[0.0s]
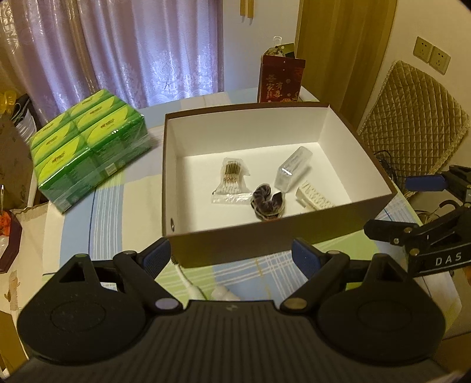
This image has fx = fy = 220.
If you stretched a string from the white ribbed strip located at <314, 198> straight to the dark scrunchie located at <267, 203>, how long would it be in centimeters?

8.0

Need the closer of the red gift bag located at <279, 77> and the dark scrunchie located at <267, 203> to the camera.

dark scrunchie

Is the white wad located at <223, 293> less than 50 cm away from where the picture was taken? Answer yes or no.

Yes

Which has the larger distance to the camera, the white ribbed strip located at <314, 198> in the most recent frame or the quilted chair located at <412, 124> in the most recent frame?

quilted chair

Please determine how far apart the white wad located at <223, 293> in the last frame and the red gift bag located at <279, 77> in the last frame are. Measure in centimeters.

47.3

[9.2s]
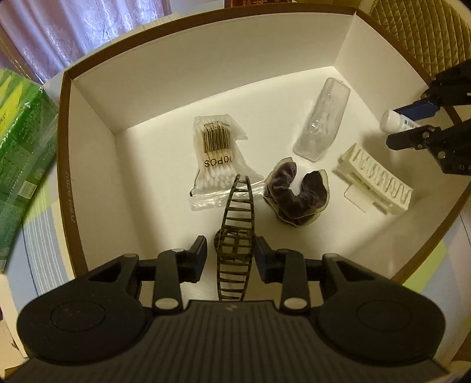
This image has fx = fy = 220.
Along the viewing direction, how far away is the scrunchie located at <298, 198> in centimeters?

18.2

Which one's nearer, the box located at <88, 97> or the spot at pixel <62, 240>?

box located at <88, 97>

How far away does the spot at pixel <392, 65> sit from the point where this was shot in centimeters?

17.9

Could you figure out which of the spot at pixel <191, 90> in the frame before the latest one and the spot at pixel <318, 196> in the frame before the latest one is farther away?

spot at pixel <191, 90> in the frame before the latest one

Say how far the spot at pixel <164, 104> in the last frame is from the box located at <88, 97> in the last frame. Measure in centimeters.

9.0

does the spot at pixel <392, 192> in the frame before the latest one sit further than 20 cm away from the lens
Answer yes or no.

Yes

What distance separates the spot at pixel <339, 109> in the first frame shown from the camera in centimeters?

86.1

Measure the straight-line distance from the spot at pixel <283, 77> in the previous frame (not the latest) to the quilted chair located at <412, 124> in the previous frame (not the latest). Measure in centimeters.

60.6

